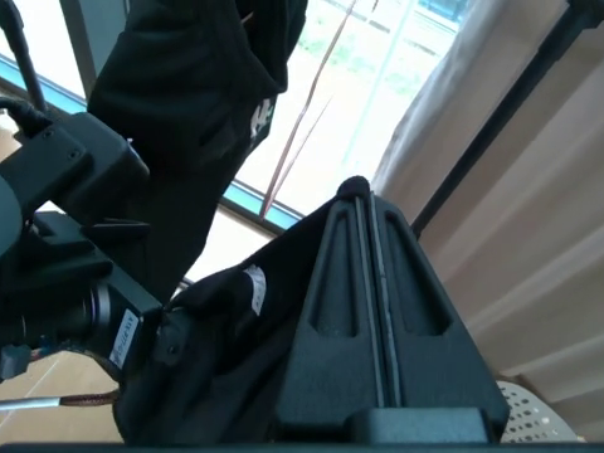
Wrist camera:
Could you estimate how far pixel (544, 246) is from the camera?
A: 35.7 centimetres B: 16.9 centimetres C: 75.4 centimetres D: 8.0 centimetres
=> C
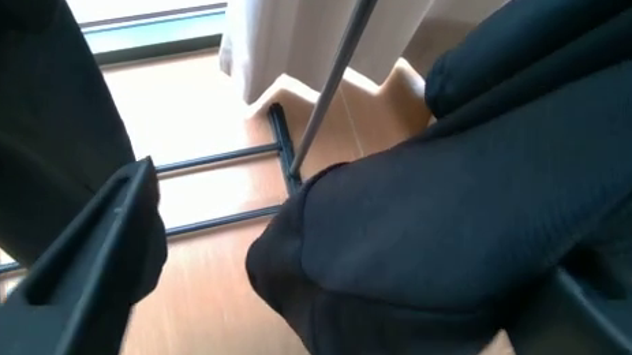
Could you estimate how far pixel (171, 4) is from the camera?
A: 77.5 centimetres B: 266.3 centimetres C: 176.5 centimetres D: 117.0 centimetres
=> D
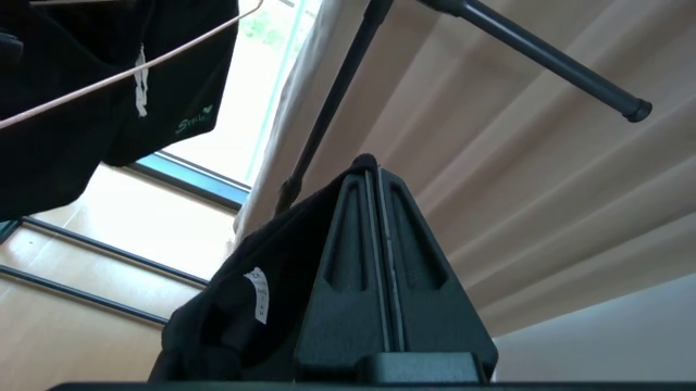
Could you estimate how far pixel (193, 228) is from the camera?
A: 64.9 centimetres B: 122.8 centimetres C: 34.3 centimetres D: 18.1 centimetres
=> B
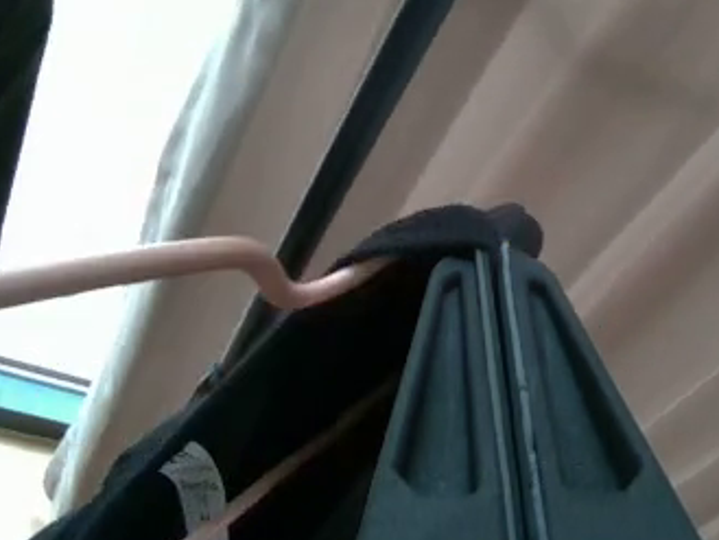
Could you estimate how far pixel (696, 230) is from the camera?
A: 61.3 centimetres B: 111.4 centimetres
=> A
